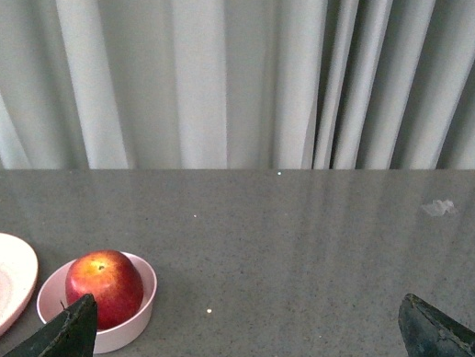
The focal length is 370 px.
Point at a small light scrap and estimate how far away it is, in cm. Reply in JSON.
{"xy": [440, 208], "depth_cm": 60.0}
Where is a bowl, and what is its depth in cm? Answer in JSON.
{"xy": [132, 330], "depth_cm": 36.1}
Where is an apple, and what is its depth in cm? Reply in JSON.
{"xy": [105, 286], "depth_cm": 34.4}
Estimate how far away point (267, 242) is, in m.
0.52
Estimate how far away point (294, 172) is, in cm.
72.8
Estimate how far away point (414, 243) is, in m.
0.52
